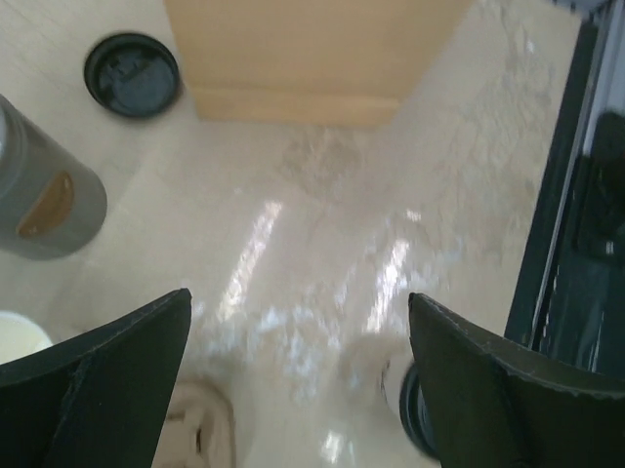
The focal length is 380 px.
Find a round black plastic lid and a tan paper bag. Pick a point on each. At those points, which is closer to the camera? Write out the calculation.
Round black plastic lid: at (131, 70), depth ≈ 40.3 cm
Tan paper bag: at (326, 62), depth ≈ 31.9 cm
Compare the depths: 31.9 < 40.3
Closer: tan paper bag
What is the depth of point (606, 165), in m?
0.461
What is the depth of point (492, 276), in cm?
42.2
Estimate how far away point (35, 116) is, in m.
0.388
